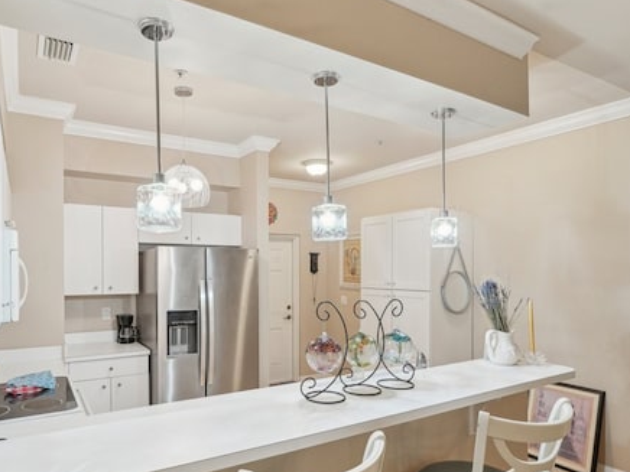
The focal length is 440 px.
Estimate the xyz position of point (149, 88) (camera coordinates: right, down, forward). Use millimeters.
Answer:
(-1146, -1014, 2950)

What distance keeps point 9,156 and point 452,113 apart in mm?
3051

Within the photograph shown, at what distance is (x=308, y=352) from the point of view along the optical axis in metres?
1.67

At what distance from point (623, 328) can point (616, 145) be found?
4.42 feet

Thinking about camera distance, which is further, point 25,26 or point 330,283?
point 330,283

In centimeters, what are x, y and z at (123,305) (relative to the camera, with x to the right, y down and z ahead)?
(-188, 68, 411)

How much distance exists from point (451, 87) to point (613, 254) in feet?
7.61

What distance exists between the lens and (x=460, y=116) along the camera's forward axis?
91.6 inches

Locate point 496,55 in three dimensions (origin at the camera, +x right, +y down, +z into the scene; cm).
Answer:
(86, -86, 223)

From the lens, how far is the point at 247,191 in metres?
4.42

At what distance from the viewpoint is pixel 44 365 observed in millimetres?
3016

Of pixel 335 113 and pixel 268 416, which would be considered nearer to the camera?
pixel 268 416

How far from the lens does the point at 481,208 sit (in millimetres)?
4441

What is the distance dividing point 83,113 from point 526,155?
380 cm

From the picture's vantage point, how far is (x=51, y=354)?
124 inches

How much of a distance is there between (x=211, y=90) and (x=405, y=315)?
9.40ft

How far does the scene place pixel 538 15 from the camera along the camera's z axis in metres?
2.10

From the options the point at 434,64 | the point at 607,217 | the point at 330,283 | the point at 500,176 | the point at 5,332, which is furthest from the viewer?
the point at 330,283

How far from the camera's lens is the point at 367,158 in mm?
5069

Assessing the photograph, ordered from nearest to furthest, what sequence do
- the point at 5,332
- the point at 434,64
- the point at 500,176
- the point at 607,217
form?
the point at 434,64 < the point at 5,332 < the point at 607,217 < the point at 500,176

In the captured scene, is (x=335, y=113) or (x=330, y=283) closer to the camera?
(x=335, y=113)

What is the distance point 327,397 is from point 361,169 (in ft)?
14.0

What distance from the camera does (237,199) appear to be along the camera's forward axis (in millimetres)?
4648
